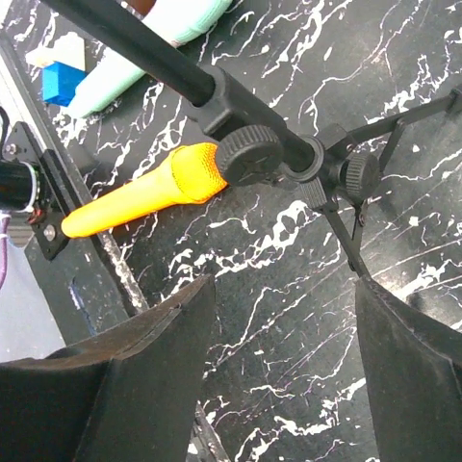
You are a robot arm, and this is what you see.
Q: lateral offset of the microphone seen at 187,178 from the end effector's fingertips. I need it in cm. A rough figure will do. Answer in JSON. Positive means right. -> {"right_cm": -8}
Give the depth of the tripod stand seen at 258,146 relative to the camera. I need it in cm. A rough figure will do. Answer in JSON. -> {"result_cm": 12}
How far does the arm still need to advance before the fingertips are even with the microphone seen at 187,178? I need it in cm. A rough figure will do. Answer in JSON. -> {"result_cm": 15}
